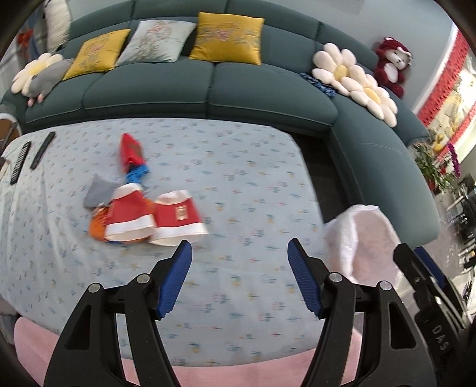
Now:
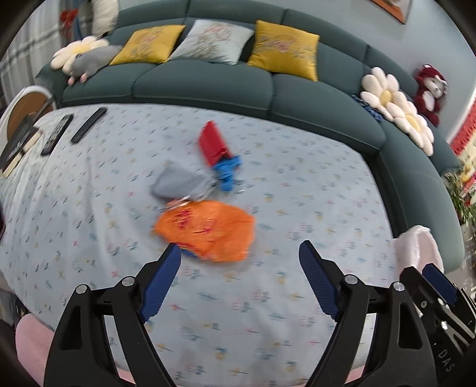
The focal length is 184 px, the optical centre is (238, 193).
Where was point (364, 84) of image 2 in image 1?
[315, 62]
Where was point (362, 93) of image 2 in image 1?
[313, 70]
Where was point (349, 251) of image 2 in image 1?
[255, 240]
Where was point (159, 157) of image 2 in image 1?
[89, 172]
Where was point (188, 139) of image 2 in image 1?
[112, 152]
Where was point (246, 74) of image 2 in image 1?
[184, 70]
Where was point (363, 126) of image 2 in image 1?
[309, 104]
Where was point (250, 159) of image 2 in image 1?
[160, 160]
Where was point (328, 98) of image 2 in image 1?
[270, 81]
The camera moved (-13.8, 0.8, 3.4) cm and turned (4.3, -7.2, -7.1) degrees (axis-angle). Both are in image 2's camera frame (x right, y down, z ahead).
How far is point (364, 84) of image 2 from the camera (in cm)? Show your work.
Match in image 1: (315, 62)
Lens distortion: too large to triangulate
Depth ≈ 94.7 cm
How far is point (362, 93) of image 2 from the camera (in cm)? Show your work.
Match in image 1: (313, 70)
Lens distortion: too large to triangulate
Depth ≈ 97.1 cm
